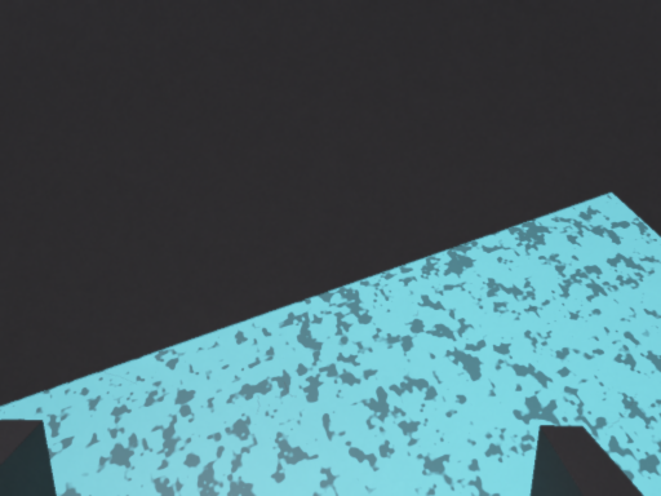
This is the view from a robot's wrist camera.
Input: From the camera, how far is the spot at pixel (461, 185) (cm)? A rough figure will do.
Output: 122cm
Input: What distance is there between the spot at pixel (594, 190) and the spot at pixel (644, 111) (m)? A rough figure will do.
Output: 0.40m
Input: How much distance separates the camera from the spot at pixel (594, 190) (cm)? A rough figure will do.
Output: 121cm
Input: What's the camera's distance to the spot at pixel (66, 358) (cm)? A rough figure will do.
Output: 94cm
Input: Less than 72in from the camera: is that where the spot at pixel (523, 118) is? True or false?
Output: true
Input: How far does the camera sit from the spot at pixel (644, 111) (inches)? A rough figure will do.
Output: 55in
